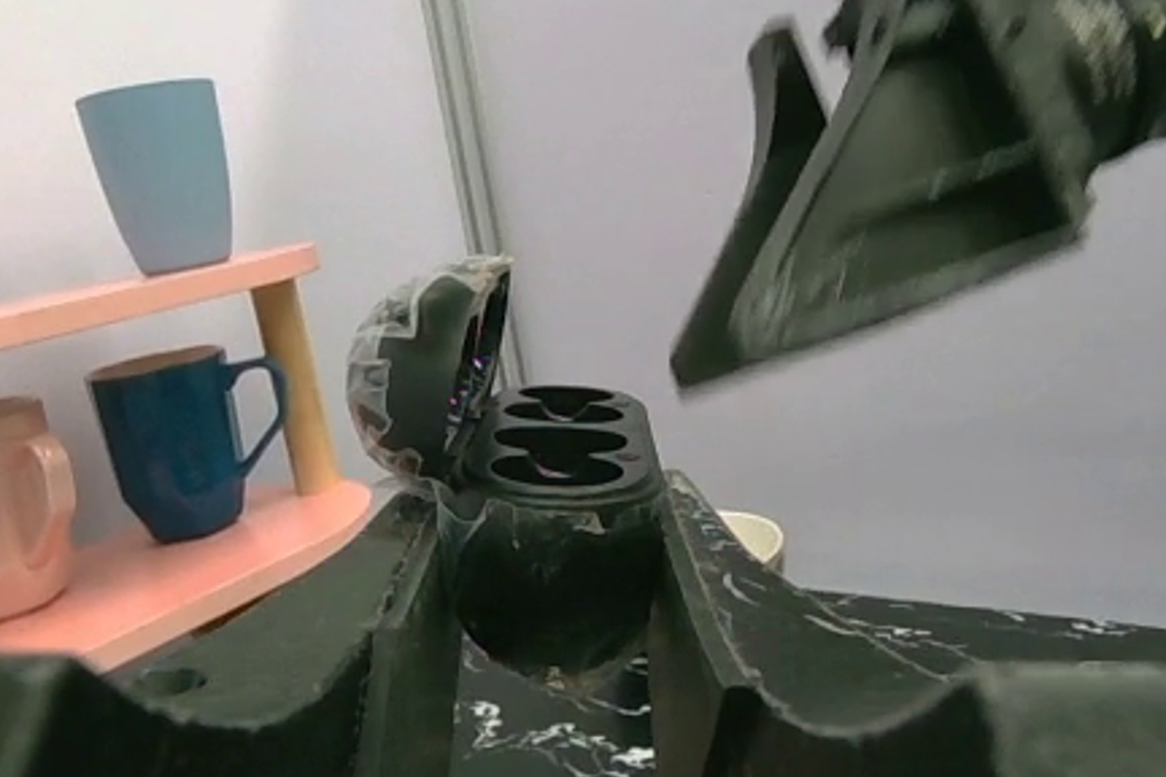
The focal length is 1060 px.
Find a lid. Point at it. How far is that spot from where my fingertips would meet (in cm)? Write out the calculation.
Where the fingertips would meet: at (551, 494), depth: about 14.9 cm
Lid: at (427, 354), depth: about 11.5 cm
Ahead = object depth - fingertip depth = 11.5 - 14.9 = -3.4 cm
Right of the fingertips: about -1.3 cm
Down from the fingertips: about -2.0 cm
Straight-line distance = sqrt(ahead^2 + right^2 + down^2) = sqrt((-3.4)^2 + (-1.3)^2 + (-2.0)^2) = 4.2 cm
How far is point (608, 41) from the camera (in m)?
0.95
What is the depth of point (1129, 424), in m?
0.77
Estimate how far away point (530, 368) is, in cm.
109.9
